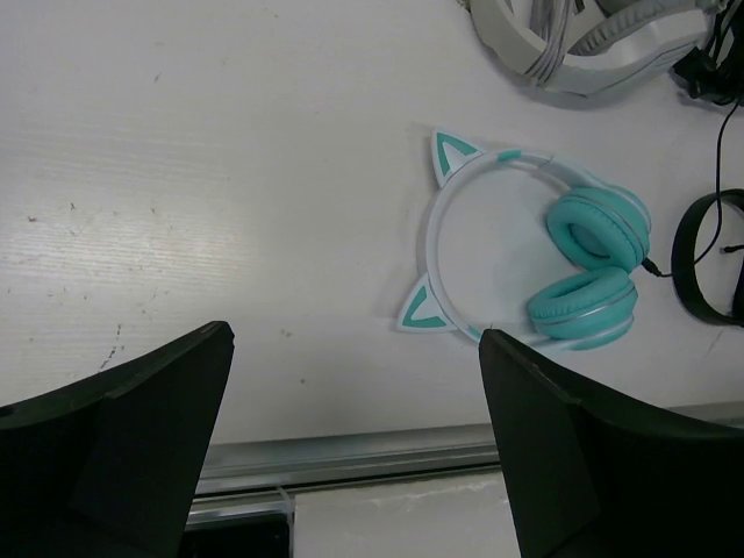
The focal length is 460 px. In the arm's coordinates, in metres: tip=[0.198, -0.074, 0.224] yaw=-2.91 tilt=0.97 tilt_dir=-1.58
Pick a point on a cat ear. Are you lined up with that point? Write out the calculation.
Cat ear: at (453, 151)
Going straight down, the gripper lands at: (273, 316)
Error right in the picture ~ 0.142 m
Error up in the picture ~ 0.138 m
Picture right, in the arm's axes = (cos(yaw), sin(yaw)) = (cos(-2.91), sin(-2.91)) = (-0.973, -0.230)
Picture up, in the arm's axes = (-sin(yaw), cos(yaw)) = (0.230, -0.973)
Move = error right * picture right + error up * picture up = 0.142 * (-0.973, -0.230) + 0.138 * (0.230, -0.973) = (-0.106, -0.167) m
Target = tip + move = (0.198, -0.074) + (-0.106, -0.167) = (0.092, -0.241) m
Distance to move = sqrt((-0.106)**2 + (-0.167)**2) = 0.198 m
Lined up (within 0.02 m)? 0.198 >= 0.02, so no
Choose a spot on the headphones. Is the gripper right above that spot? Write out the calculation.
Headphones: at (598, 223)
Going straight down, the gripper lands at: (273, 316)
Error right in the picture ~ 0.252 m
Error up in the picture ~ 0.077 m
Picture right, in the arm's axes = (cos(yaw), sin(yaw)) = (cos(-2.91), sin(-2.91)) = (-0.973, -0.230)
Picture up, in the arm's axes = (-sin(yaw), cos(yaw)) = (0.230, -0.973)
Move = error right * picture right + error up * picture up = 0.252 * (-0.973, -0.230) + 0.077 * (0.230, -0.973) = (-0.227, -0.133) m
Target = tip + move = (0.198, -0.074) + (-0.227, -0.133) = (-0.029, -0.207) m
Distance to move = sqrt((-0.227)**2 + (-0.133)**2) = 0.263 m
Lined up (within 0.02 m)? 0.263 >= 0.02, so no
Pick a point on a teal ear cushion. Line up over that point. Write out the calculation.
Teal ear cushion: at (559, 310)
Going straight down, the gripper lands at: (273, 316)
Error right in the picture ~ 0.225 m
Error up in the picture ~ 0.005 m
Picture right, in the arm's axes = (cos(yaw), sin(yaw)) = (cos(-2.91), sin(-2.91)) = (-0.973, -0.230)
Picture up, in the arm's axes = (-sin(yaw), cos(yaw)) = (0.230, -0.973)
Move = error right * picture right + error up * picture up = 0.225 * (-0.973, -0.230) + 0.005 * (0.230, -0.973) = (-0.218, -0.057) m
Target = tip + move = (0.198, -0.074) + (-0.218, -0.057) = (-0.020, -0.131) m
Distance to move = sqrt((-0.218)**2 + (-0.057)**2) = 0.225 m
Lined up already (within 0.02 m)? 0.225 >= 0.02, so no
